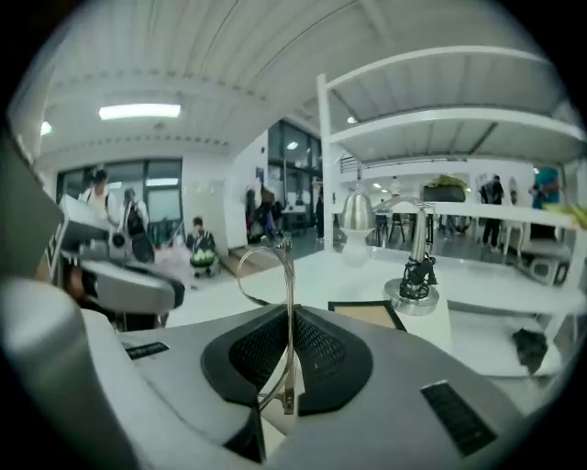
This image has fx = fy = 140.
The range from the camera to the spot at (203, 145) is 263.1 cm.
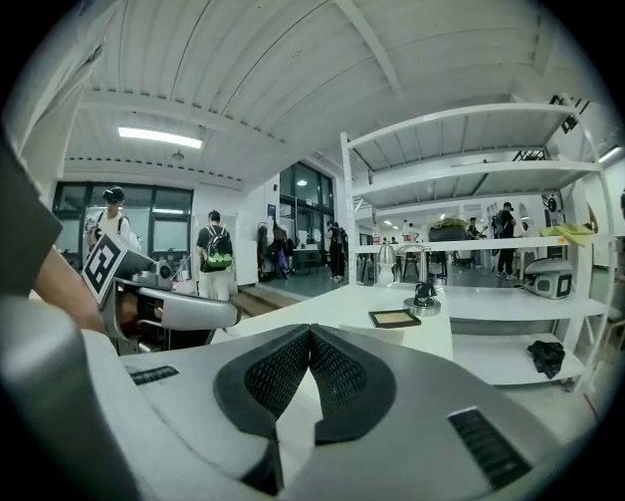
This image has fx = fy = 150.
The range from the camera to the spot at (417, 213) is 455.8 cm.
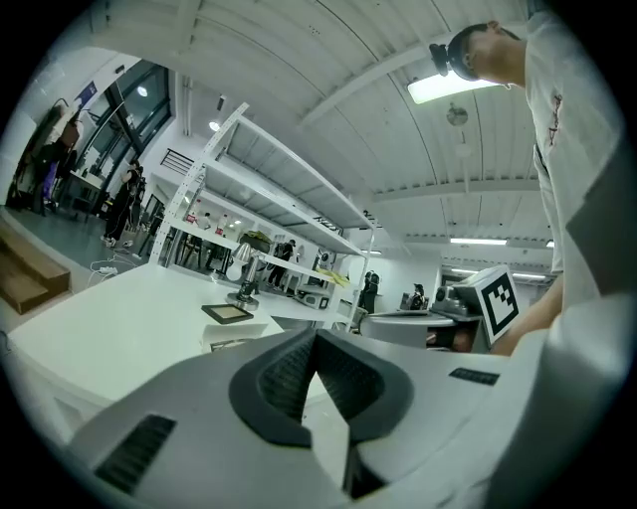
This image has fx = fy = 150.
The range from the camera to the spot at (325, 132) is 174.2 cm.
